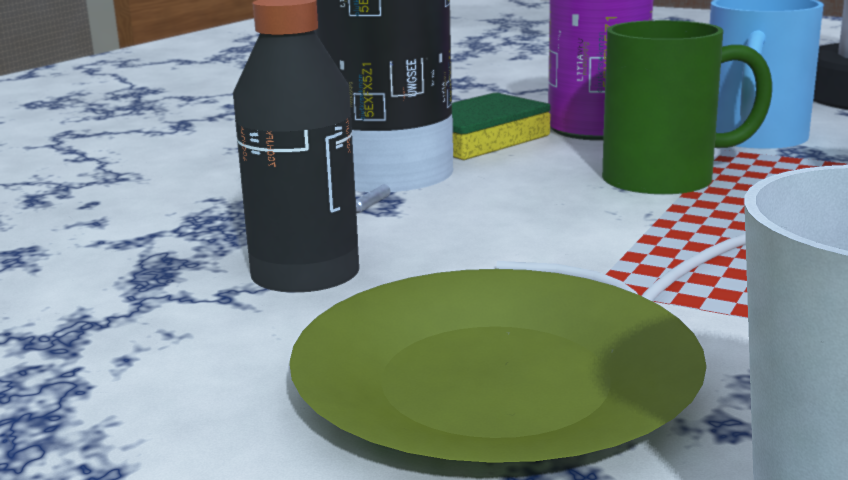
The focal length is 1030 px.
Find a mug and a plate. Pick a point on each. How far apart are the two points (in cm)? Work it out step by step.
Mug: at (670, 104), depth ≈ 61.3 cm
Plate: at (497, 365), depth ≈ 42.6 cm
Difference in the image plane ≈ 17.6 cm
Depth difference = 61.3 − 42.6 = 18.7 cm
Total distance = √(difference in the image plane² + depth difference²) = √(17.6² + 18.7²) = 25.7 cm
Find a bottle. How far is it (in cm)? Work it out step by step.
Location: (295, 154)
Opposite edges: (238, 149), (352, 141)
Size in pixels = √((352 − 238)² + (149 − 141)²) = 114 px
Real size ≈ 5.5 cm
Depth = focal length × real size / size in pixels = 1030 × 5.5 / 114 = 49.7 cm
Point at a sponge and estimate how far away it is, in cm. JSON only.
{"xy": [496, 123], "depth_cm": 72.4}
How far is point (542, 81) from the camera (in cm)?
94.0
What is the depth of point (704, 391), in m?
0.409
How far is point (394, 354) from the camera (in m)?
0.437
